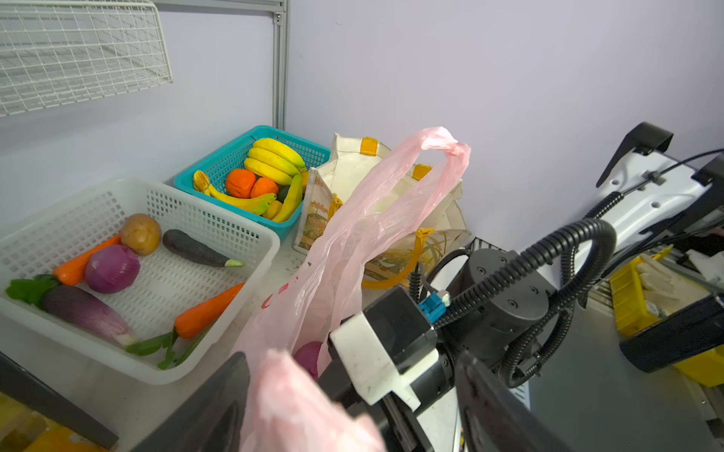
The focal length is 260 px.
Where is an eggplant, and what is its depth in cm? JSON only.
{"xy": [179, 243], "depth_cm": 48.7}
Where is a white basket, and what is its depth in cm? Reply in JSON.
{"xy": [121, 193], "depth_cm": 49.2}
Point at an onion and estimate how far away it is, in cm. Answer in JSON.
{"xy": [114, 266], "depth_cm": 40.7}
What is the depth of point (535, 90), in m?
0.554
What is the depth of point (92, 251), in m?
0.444
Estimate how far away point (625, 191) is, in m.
0.240
